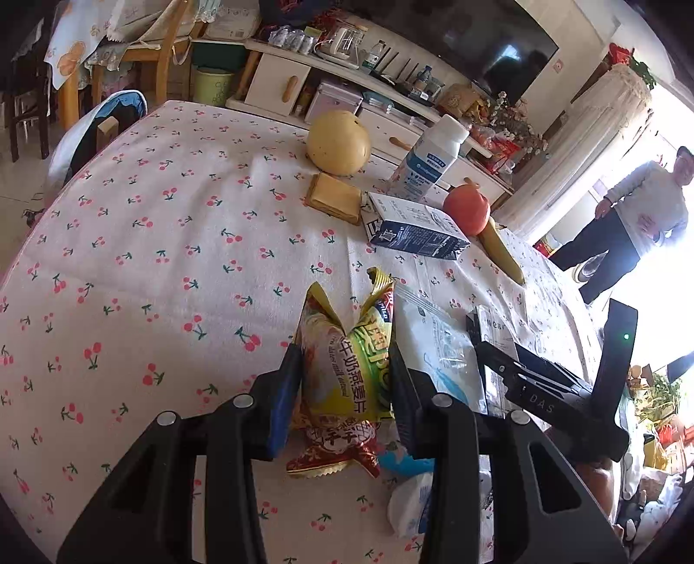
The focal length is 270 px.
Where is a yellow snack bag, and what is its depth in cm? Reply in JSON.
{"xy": [345, 368], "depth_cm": 10.0}
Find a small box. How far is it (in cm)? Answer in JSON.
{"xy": [396, 224], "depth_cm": 24.6}
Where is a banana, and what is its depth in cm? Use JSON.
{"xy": [490, 239], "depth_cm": 37.6}
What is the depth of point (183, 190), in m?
0.20
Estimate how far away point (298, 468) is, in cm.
9.3
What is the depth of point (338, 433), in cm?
9.9
